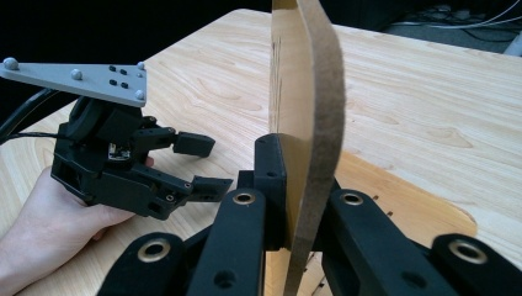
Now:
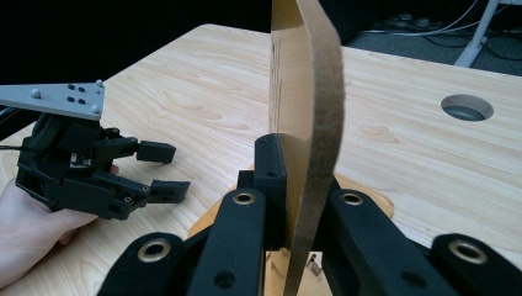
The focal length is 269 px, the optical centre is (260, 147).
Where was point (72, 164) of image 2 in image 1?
[110, 156]
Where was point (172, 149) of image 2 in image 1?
[212, 142]
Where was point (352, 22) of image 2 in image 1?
[385, 13]
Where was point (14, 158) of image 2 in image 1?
[47, 144]
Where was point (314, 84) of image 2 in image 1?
on the gripper
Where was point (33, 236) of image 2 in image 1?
[68, 231]
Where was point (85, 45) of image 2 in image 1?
[113, 29]
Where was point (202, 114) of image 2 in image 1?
[240, 104]
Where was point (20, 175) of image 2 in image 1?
[55, 165]
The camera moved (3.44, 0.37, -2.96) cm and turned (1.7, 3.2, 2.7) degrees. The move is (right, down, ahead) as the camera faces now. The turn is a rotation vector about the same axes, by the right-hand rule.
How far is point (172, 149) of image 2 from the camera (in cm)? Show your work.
Same point in image 1: (212, 142)
Lens distortion: small
Corrected for the turn = (212, 142) rotated by (-1.7, -3.2, -2.7) degrees = (196, 153)
Shift in x = 196 - 172 = 24 px
Pixels from centre = 196 - 260 = -64 px
Depth = (focal length * move right - pixels from centre * move ahead) / shift = (269 * 3.44 - (-64) * (-2.96)) / 24 = (925.36 - 189.44) / 24 = 735.92 / 24 = 30.7 cm
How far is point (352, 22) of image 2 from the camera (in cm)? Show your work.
Same point in image 1: (385, 13)
Lens distortion: small
Corrected for the turn = (385, 13) rotated by (-1.7, -3.2, -2.7) degrees = (360, 21)
Shift in x = 360 - 352 = 8 px, too small to triangulate
Depth by eye ~ 159.9 cm
